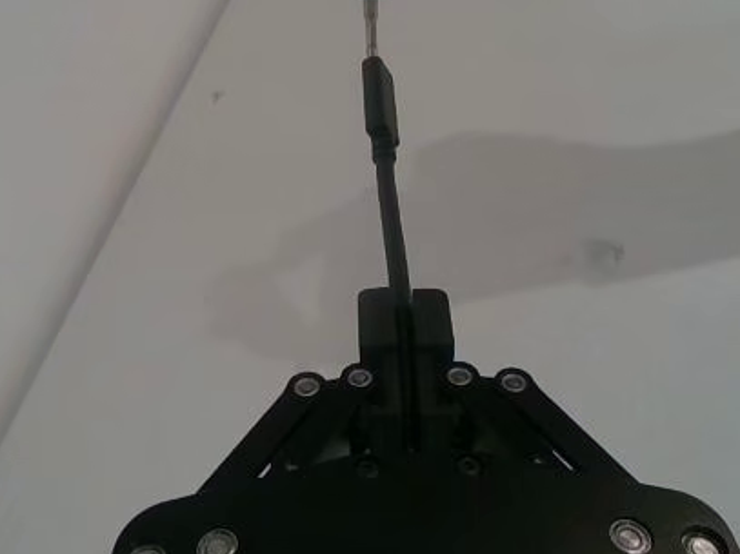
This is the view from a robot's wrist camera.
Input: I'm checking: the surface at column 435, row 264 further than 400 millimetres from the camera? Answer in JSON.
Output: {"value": false}
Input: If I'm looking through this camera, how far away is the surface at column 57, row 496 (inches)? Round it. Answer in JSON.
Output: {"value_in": 13}
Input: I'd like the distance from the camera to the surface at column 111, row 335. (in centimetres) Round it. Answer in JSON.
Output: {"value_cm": 37}
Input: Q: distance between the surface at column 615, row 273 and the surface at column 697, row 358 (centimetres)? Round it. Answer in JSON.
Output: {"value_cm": 5}
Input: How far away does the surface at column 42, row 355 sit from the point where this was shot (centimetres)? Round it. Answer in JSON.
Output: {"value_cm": 38}
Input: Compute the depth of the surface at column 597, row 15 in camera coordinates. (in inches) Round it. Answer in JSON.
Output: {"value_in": 16}
